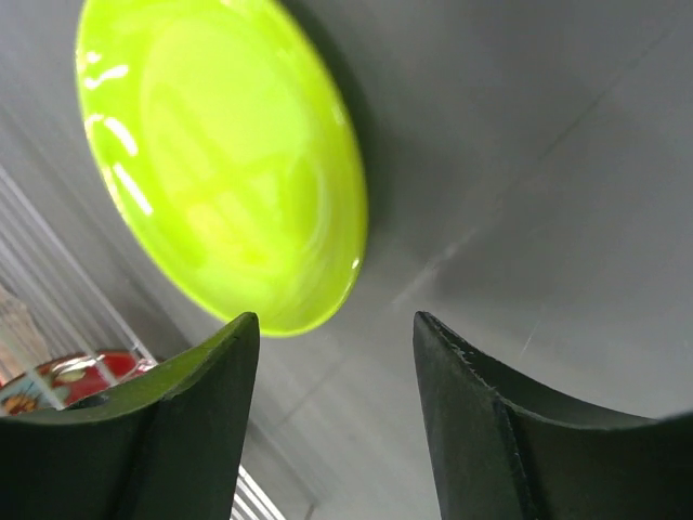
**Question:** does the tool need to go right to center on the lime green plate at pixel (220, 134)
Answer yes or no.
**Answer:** No

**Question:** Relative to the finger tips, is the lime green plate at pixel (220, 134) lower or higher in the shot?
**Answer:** Higher

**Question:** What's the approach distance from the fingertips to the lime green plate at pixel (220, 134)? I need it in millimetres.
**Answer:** Around 68 mm

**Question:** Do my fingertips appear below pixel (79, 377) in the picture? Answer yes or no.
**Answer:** No

